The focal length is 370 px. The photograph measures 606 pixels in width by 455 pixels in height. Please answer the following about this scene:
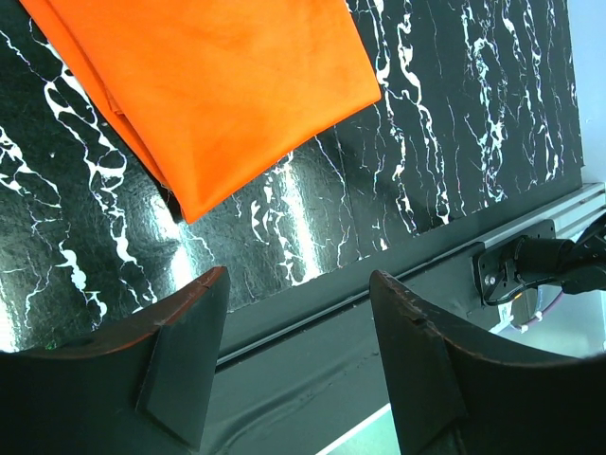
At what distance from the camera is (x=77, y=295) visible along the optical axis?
0.826 ft

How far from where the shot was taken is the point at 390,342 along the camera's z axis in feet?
0.40

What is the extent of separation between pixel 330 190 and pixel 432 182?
0.482ft

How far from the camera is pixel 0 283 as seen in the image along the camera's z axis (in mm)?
230

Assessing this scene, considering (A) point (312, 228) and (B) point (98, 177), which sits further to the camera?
(A) point (312, 228)

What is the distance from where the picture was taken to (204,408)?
11.8 cm

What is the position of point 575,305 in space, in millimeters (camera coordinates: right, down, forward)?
(471, 130, 635)

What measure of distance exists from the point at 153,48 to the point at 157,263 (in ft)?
0.50

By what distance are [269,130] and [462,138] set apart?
289mm

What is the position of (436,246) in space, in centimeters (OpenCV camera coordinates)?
(16.3, 2.0, 45.3)

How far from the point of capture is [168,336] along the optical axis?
85 mm

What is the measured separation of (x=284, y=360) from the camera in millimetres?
335

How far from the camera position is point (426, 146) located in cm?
42.9

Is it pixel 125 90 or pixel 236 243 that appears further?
pixel 236 243

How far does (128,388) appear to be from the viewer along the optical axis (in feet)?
0.22

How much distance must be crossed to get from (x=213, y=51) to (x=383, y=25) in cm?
21.4

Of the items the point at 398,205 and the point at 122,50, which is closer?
the point at 122,50

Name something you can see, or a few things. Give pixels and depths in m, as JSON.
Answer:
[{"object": "shirt", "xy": [218, 85], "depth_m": 0.268}]
